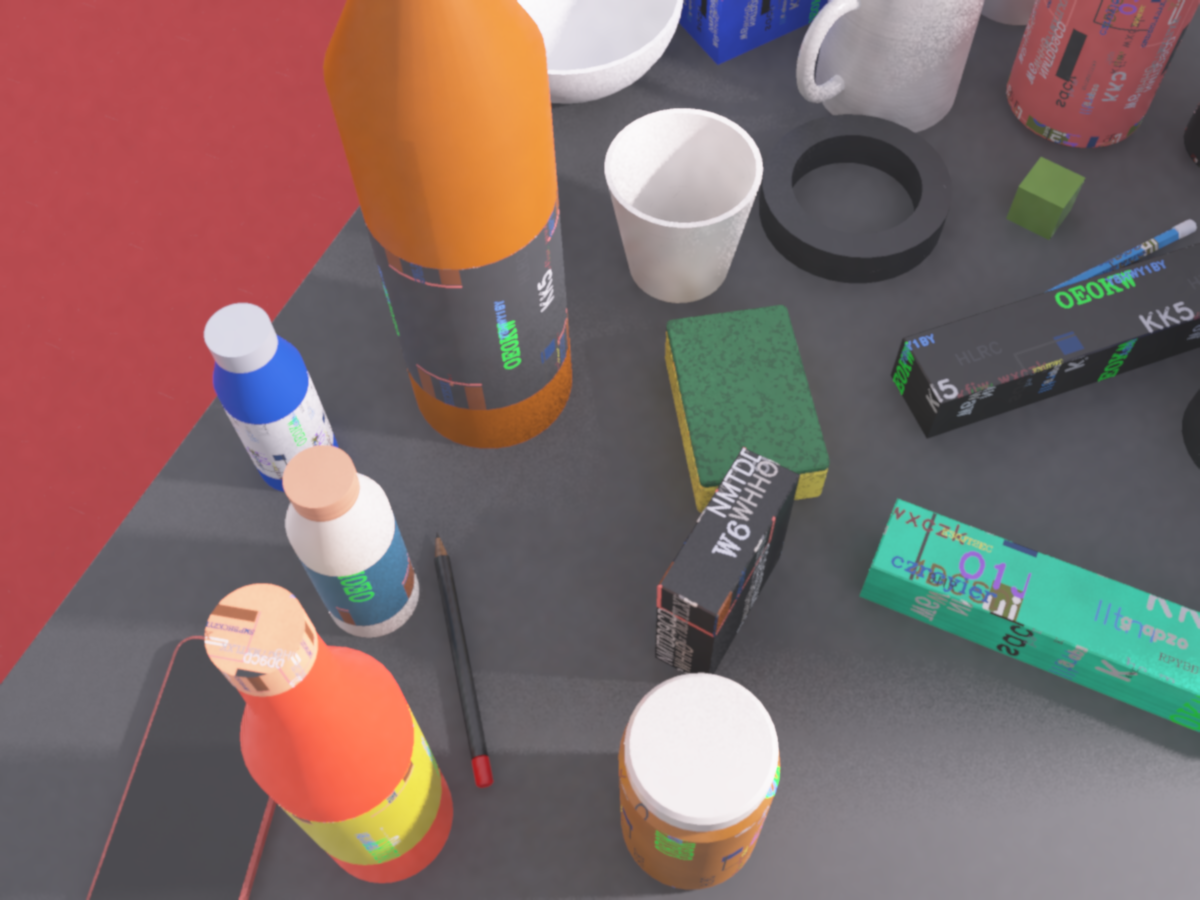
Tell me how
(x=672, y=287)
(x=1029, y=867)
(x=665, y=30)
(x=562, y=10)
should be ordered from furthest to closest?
(x=562, y=10), (x=665, y=30), (x=672, y=287), (x=1029, y=867)

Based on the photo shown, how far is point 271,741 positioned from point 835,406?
0.373 meters

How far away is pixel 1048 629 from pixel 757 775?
190 millimetres

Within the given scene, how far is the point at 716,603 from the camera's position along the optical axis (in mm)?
525

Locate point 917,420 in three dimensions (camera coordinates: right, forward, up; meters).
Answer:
(0.171, 0.668, 0.016)

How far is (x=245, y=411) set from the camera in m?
0.586

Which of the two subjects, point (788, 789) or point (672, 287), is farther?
point (672, 287)

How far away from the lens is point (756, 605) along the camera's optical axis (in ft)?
2.032

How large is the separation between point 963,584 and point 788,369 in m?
0.143

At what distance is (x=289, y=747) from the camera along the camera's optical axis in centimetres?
41.5

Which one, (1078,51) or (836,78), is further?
(836,78)

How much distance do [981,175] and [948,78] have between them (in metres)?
0.061

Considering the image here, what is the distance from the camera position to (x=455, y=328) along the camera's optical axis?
571 millimetres

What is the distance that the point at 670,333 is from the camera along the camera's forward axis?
66.1 centimetres

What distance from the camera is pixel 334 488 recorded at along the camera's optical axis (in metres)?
0.516

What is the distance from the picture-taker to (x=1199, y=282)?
26.19 inches

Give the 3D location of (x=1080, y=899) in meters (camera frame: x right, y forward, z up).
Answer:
(0.212, 0.547, -0.198)

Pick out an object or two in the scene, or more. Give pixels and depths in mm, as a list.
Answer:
- bottle (349, 542): 535 mm
